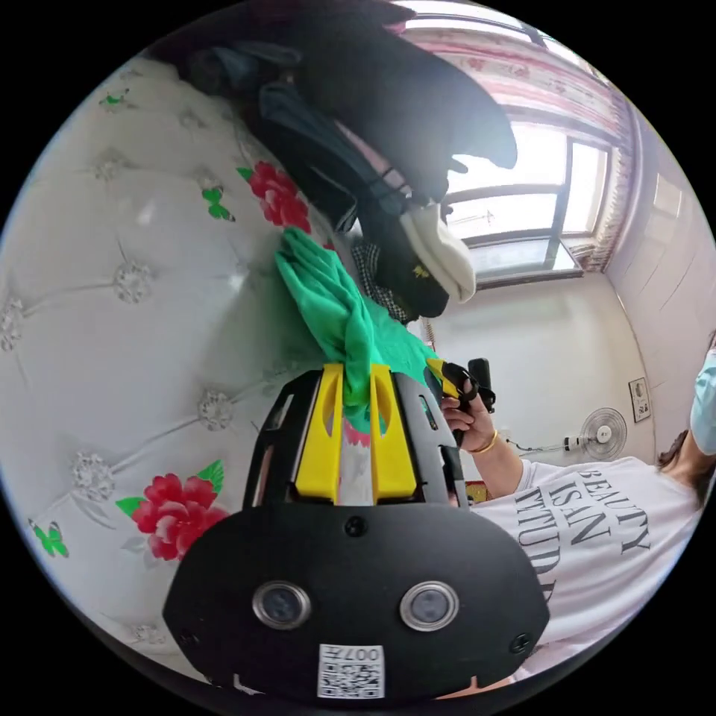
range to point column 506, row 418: 6 ft
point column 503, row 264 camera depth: 6 ft
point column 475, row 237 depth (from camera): 6 ft
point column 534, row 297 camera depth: 6 ft
